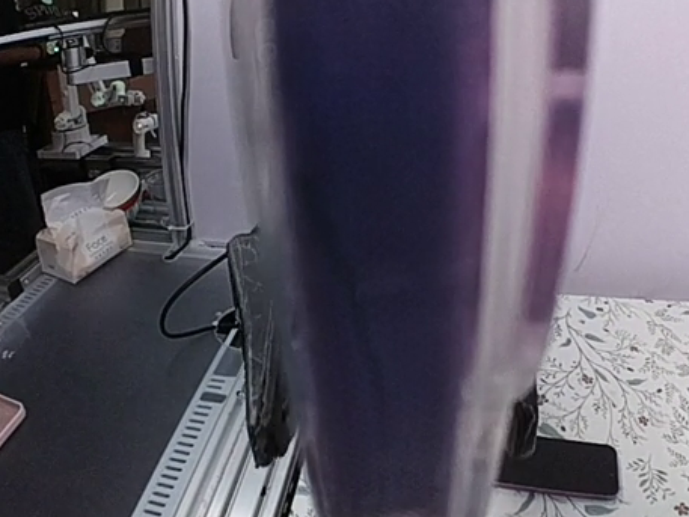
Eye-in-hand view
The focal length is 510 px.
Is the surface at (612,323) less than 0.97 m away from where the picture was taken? yes
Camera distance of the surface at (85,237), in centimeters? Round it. 75
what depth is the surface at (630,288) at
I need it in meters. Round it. 0.78
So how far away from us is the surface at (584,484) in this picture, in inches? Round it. 17
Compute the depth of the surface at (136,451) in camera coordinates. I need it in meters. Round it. 0.48
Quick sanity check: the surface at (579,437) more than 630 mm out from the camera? no
